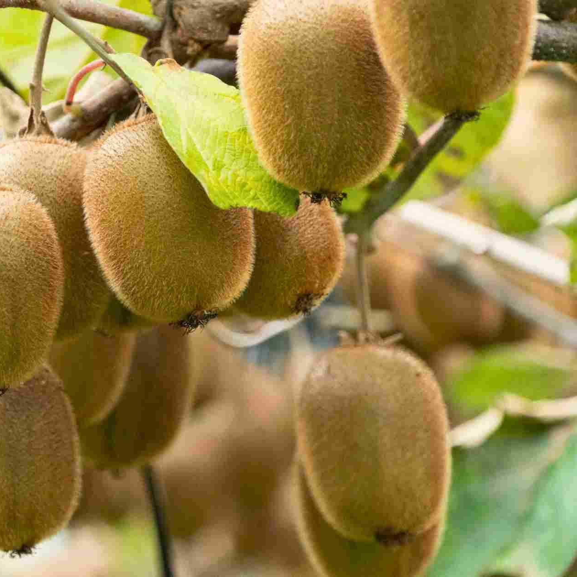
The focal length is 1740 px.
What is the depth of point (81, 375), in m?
0.661
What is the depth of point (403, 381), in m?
0.659
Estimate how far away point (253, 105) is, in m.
0.529
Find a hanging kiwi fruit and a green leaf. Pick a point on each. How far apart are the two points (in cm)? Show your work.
Hanging kiwi fruit: pixel (163, 229), depth ≈ 53.1 cm
Green leaf: pixel (209, 134), depth ≈ 52.9 cm
Gap across the image ≈ 3.2 cm
Depth gap = 53.1 − 52.9 = 0.2 cm
Straight-line distance = √(gap across the image² + depth gap²) = √(3.2² + 0.2²) = 3.2 cm
